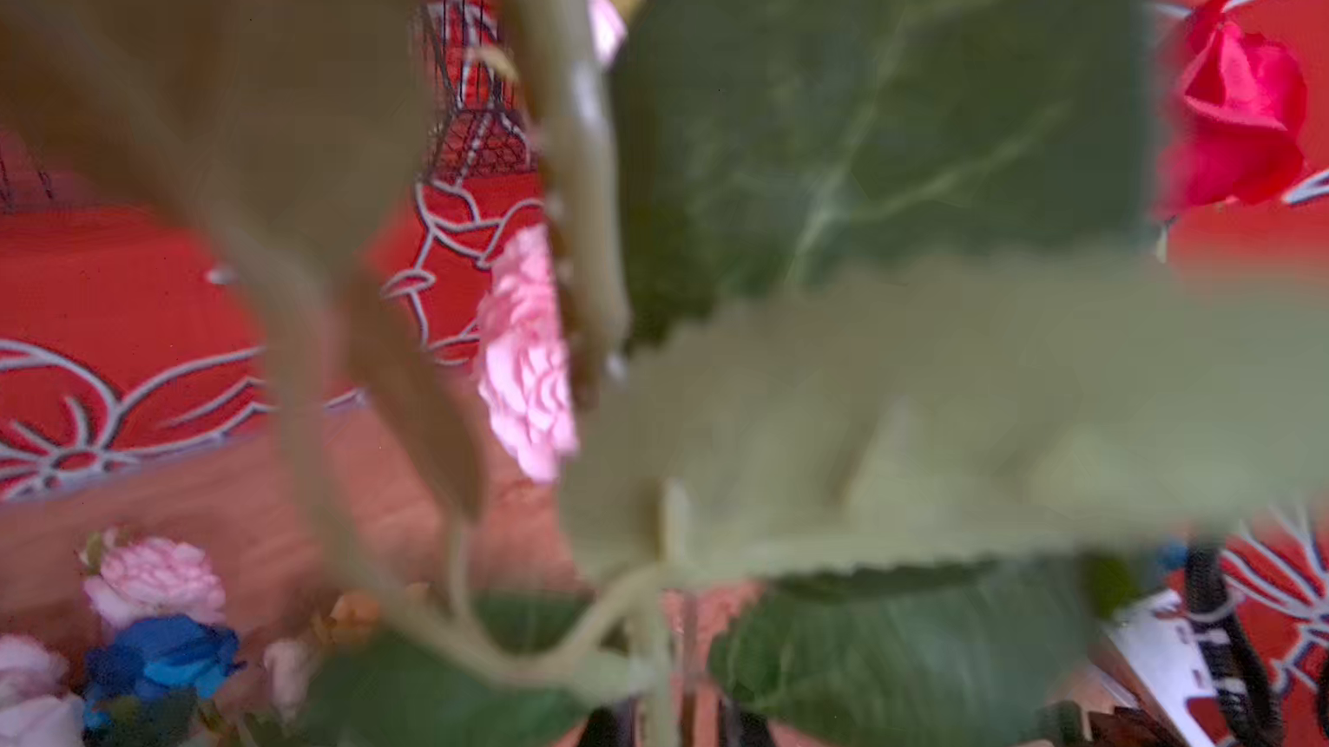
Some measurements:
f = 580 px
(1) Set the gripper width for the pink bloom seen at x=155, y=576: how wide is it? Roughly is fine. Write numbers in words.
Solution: Four centimetres
